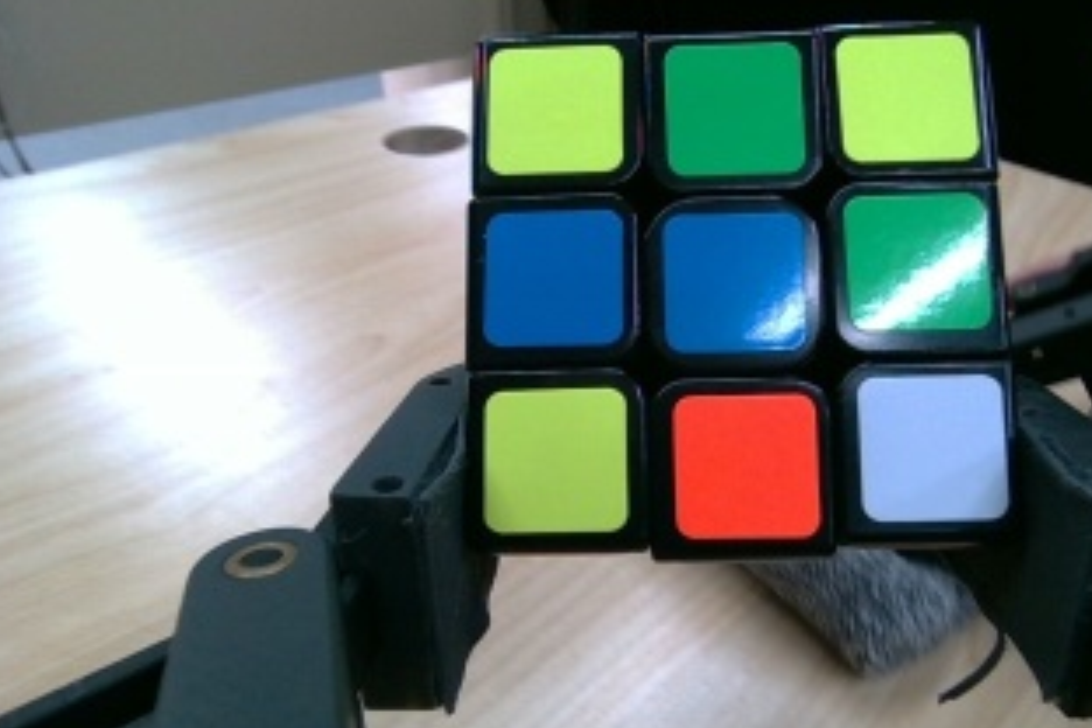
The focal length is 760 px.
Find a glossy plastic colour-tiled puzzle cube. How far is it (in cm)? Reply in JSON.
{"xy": [740, 365], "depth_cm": 8.6}
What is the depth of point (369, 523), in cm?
7.2
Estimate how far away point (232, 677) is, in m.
0.055
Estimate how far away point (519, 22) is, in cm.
173.6
